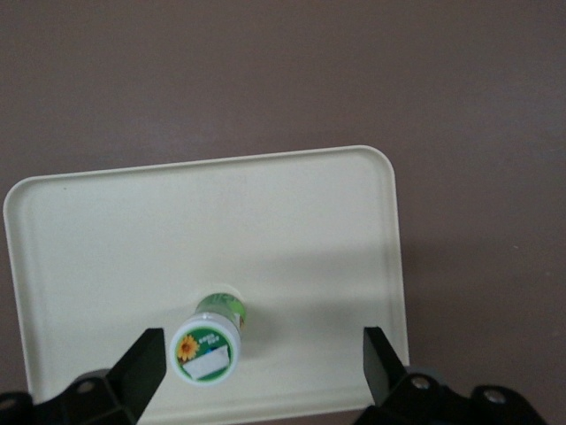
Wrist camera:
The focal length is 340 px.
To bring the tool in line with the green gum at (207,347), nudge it left.
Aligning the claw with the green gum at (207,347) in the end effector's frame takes 5 cm left and 7 cm down.
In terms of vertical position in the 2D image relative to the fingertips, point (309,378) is further down.
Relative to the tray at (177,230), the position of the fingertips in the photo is lower.
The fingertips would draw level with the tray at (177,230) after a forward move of 19 cm.
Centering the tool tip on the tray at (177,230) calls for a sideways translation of 10 cm left.
